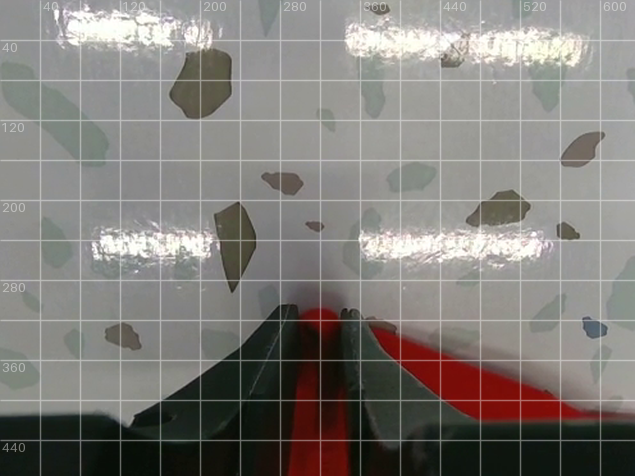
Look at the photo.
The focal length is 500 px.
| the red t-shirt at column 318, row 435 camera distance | 15.4 centimeters |
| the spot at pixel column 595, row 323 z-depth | 16.1 centimeters |
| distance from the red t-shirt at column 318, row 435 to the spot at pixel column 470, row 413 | 5.1 centimeters |
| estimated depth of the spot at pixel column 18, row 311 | 15.0 centimeters |
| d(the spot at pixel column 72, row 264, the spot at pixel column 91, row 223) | 1.4 centimeters |
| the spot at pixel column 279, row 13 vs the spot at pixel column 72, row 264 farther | The spot at pixel column 72, row 264 |
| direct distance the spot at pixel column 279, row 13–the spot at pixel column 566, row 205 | 9.9 centimeters |
